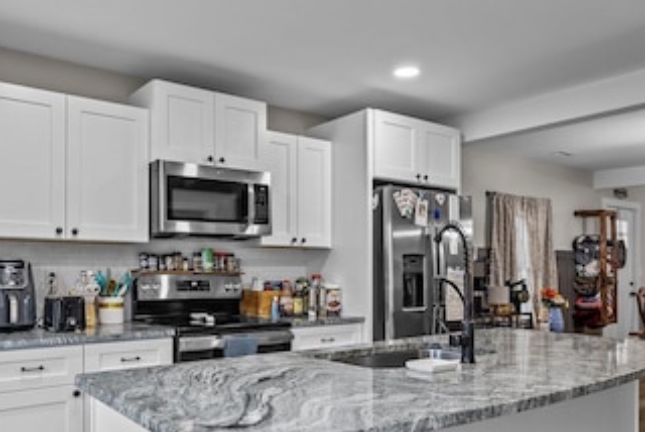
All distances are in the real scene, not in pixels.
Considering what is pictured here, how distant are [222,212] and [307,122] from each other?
1383 millimetres

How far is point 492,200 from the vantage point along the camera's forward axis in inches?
246

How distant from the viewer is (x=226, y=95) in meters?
3.88

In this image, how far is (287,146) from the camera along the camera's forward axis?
4.26 metres

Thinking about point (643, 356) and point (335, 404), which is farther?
point (643, 356)

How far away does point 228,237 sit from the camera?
12.5 feet

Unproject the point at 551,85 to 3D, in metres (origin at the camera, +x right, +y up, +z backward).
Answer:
(1.50, 0.84, -4.30)

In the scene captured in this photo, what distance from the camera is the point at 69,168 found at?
3.23m

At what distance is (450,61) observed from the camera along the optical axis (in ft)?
12.4

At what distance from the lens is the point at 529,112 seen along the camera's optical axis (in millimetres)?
4616

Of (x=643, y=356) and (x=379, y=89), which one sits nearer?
(x=643, y=356)

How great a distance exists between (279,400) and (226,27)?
7.41 feet

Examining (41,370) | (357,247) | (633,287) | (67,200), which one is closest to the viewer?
(41,370)

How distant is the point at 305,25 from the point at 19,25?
1.42 metres

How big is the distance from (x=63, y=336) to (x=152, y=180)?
110 centimetres

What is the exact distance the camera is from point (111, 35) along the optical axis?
322cm

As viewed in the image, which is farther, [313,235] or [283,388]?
[313,235]

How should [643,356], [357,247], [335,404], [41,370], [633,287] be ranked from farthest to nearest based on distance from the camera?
[633,287]
[357,247]
[41,370]
[643,356]
[335,404]

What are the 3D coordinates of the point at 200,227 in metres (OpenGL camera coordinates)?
(-0.73, -0.07, -3.60)

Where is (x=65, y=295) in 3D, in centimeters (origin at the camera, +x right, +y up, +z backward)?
(-146, -45, -336)

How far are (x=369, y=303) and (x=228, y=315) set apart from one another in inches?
37.7

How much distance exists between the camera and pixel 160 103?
3.57 metres

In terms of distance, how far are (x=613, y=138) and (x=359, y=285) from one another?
3.18 m
